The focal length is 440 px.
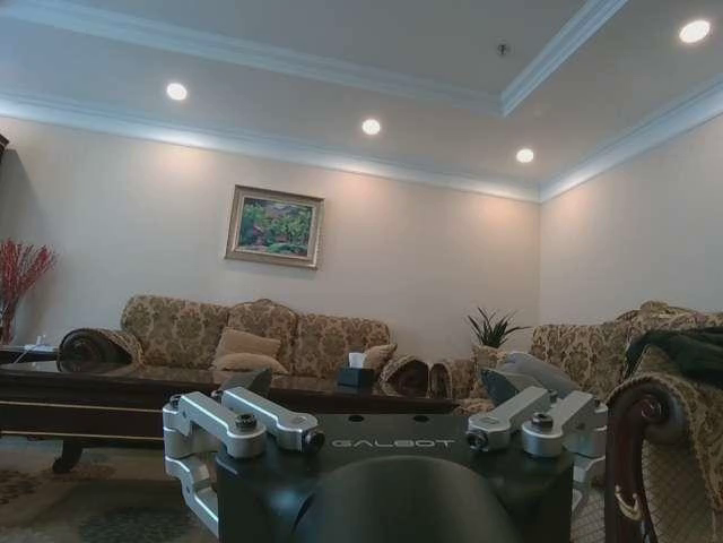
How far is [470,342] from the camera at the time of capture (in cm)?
399.4

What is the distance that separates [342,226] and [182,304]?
1496mm

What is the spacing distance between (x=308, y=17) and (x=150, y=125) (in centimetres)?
182.2

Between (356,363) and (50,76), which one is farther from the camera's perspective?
(50,76)

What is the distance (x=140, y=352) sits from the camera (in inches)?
118.18

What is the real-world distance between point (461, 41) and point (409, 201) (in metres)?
1.606

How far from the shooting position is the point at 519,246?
4.337 m

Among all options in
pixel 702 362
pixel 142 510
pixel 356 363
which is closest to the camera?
pixel 702 362

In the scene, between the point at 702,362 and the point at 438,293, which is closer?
the point at 702,362

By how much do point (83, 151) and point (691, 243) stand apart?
4.499 metres

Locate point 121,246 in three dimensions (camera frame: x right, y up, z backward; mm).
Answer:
(-1871, 231, -3511)

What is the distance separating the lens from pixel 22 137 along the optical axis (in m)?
3.473

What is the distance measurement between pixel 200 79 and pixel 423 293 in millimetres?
2472

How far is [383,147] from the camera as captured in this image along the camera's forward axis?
3969 millimetres

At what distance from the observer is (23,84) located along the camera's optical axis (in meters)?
3.384

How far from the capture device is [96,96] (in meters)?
3.469

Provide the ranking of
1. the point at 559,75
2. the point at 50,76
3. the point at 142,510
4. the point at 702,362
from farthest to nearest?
the point at 50,76 → the point at 559,75 → the point at 142,510 → the point at 702,362

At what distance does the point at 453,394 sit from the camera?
258.0 centimetres

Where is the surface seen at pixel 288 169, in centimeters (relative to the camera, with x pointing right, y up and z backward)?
(-59.8, 94.0, -393.4)

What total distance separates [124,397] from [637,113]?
3.644 m

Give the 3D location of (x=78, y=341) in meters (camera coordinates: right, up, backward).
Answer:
(-1.605, -0.383, -2.540)

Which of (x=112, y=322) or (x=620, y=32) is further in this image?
(x=112, y=322)

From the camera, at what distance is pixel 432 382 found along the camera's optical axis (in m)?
2.864
